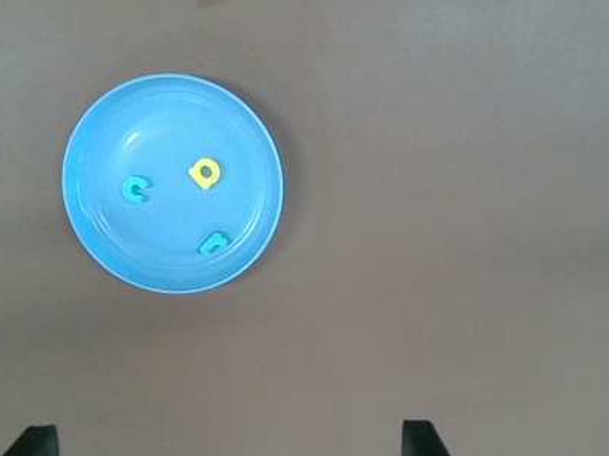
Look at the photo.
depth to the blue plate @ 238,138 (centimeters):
52
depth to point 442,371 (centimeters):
58
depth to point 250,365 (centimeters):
58
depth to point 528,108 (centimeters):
53
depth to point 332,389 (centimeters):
59
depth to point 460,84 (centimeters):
52
